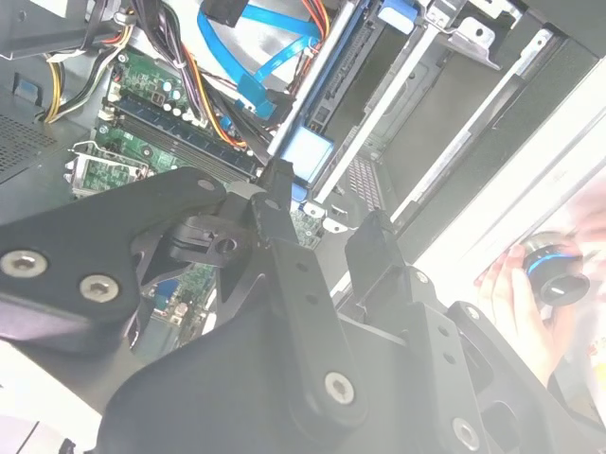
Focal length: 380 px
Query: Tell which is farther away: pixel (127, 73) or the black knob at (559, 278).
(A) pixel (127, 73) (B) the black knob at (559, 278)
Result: B
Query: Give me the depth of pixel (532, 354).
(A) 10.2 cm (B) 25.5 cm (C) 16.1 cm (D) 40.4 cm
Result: D
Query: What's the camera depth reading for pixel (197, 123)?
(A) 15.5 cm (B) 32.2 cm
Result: B
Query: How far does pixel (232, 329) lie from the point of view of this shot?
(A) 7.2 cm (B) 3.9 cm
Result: A
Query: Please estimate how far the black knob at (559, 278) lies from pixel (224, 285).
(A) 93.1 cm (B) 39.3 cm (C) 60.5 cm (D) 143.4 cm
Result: B
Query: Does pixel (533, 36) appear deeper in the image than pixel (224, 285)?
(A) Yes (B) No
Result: A
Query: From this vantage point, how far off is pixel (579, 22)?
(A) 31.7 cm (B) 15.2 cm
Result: B
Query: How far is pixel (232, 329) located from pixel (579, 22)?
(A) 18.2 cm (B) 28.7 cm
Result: A
